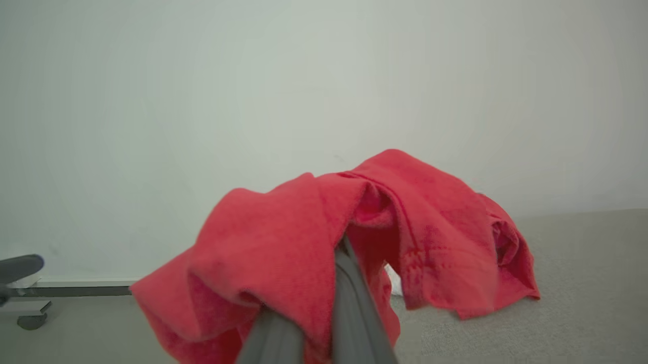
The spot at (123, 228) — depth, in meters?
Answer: 0.719
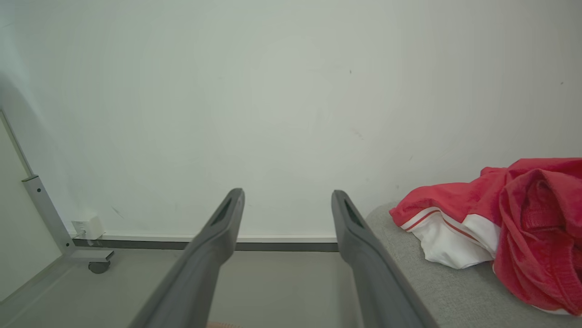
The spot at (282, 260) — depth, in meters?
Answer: 0.795
